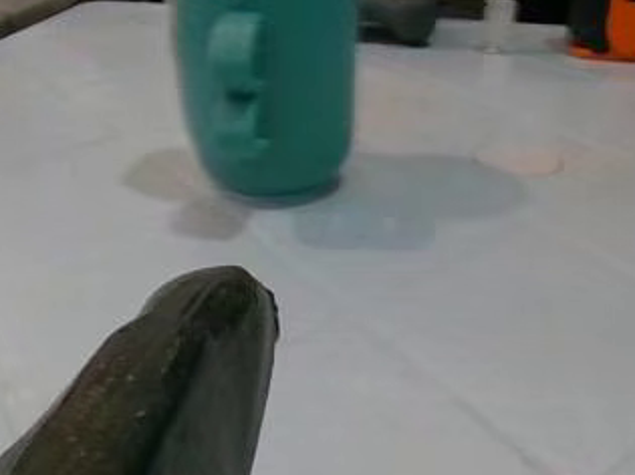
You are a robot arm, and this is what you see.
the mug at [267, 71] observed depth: 0.330 m.
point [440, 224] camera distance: 0.357 m.
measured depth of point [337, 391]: 0.249 m.
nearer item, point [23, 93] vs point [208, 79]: Point [208, 79].
